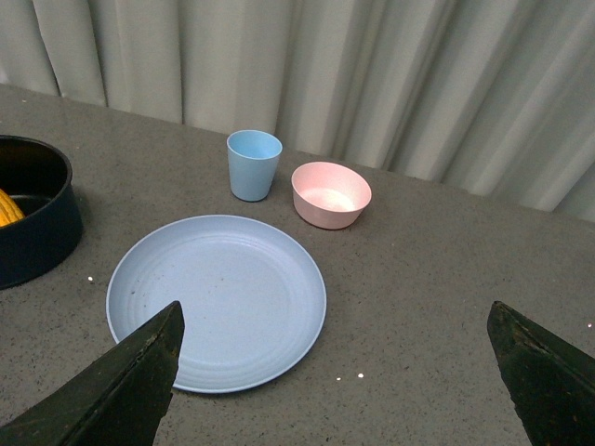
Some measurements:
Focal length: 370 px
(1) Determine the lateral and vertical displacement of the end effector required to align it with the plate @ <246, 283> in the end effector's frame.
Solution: 6.8cm left; 20.1cm down.
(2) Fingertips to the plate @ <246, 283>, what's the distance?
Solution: 33.7cm.
